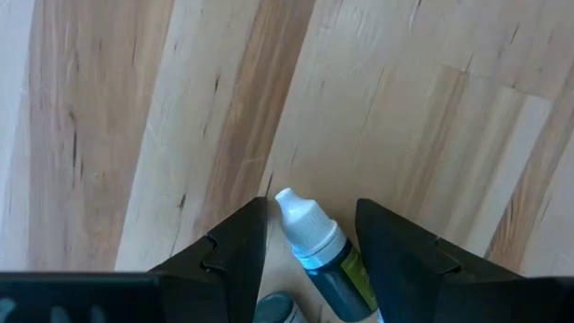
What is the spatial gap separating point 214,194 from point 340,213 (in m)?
0.04

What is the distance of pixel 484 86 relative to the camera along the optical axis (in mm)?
98

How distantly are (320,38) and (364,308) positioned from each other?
0.09 metres

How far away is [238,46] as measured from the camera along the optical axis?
9.7cm

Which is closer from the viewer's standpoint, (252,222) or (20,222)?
(252,222)

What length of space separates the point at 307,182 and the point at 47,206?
0.10m

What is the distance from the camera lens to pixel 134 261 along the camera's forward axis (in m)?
0.11

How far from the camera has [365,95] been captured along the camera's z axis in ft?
0.33

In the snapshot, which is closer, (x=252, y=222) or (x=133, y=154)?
(x=252, y=222)

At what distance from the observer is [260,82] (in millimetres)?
99

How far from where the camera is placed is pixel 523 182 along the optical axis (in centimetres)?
10.4

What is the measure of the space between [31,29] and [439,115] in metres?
0.14

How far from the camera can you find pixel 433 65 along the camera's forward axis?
9.7cm

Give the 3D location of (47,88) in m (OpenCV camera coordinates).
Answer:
(-0.081, -0.024, 0.101)

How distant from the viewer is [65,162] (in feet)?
0.35

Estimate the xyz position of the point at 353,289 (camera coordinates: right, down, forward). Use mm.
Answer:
(22, 42, 97)

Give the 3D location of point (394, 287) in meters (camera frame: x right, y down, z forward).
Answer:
(0.028, 0.033, 0.078)

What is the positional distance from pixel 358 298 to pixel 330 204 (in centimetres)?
3.2

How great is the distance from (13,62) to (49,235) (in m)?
0.06

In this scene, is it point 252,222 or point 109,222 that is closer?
point 252,222

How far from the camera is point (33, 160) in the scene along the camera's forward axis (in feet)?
0.35
